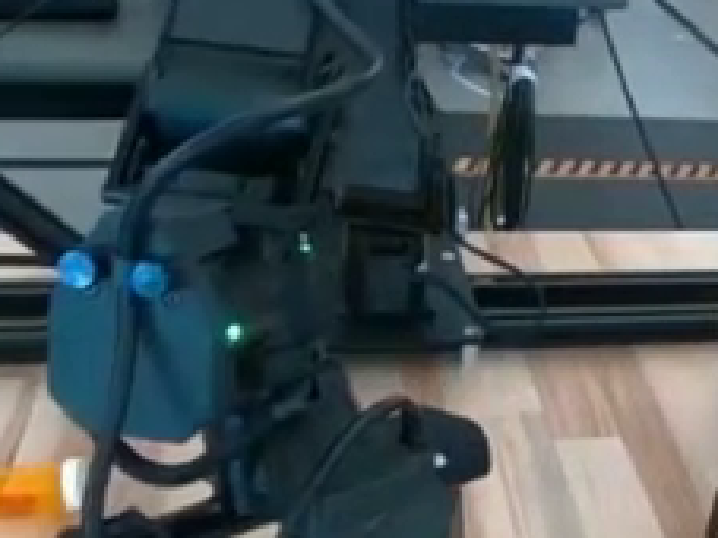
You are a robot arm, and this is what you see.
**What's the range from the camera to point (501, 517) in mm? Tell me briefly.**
Point (501, 517) has a depth from the camera of 566 mm.

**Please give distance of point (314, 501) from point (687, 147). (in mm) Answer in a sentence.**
Taking depth into account, point (314, 501) and point (687, 147) are 3003 mm apart.

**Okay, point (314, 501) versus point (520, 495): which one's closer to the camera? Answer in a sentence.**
In the depth comparison of point (314, 501) and point (520, 495), the closer one is point (314, 501).

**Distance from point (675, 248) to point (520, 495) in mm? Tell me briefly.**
Between point (520, 495) and point (675, 248), the distance is 347 mm.

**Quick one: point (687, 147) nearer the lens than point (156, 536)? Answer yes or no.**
No.

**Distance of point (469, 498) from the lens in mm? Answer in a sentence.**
From where the picture was taken, point (469, 498) is about 581 mm away.

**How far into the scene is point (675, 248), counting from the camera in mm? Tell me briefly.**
The depth at point (675, 248) is 842 mm.

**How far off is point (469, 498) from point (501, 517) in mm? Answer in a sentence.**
The real-world distance between point (501, 517) and point (469, 498) is approximately 23 mm.

